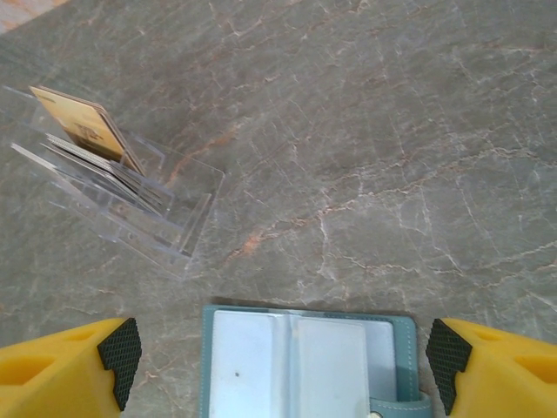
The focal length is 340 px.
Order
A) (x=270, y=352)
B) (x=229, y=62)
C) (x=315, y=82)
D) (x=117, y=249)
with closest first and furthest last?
(x=270, y=352) < (x=315, y=82) < (x=229, y=62) < (x=117, y=249)

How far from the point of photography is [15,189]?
0.460 m

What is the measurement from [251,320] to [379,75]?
0.662 feet

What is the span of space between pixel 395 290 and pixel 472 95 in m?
0.133

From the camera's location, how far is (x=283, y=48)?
0.955 ft

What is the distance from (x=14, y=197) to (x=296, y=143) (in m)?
0.421

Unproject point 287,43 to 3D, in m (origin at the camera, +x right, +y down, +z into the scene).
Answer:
(0.005, -0.139, 0.290)

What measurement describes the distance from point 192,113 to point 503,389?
319 millimetres

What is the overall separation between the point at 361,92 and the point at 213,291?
0.194 metres

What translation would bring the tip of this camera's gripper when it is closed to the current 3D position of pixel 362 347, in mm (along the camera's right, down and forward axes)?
(49, 52, 115)

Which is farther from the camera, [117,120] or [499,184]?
[117,120]

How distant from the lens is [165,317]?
0.298 m

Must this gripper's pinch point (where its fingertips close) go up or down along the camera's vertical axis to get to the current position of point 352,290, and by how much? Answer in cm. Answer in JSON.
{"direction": "down", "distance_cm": 2.1}

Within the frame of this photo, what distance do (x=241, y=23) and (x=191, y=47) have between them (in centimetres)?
6.1

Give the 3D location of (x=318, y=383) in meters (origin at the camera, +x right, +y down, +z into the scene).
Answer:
(0.023, 0.114, 0.218)

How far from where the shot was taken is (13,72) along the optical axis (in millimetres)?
526

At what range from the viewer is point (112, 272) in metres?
0.340

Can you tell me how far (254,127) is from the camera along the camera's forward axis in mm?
290

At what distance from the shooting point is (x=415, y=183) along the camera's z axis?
0.221 meters

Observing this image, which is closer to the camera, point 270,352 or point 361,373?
point 361,373

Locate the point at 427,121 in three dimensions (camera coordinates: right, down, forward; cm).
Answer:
(9.7, -5.6, 22.5)

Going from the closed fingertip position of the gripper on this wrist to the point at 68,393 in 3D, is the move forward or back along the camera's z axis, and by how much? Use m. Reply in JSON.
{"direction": "back", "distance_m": 0.029}

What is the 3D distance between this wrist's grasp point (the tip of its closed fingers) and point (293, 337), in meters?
0.148

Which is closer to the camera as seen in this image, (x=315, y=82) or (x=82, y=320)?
(x=315, y=82)

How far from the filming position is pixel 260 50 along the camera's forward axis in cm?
30.3

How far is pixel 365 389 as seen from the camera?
8.02 inches

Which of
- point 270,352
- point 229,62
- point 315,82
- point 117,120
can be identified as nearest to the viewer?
point 270,352
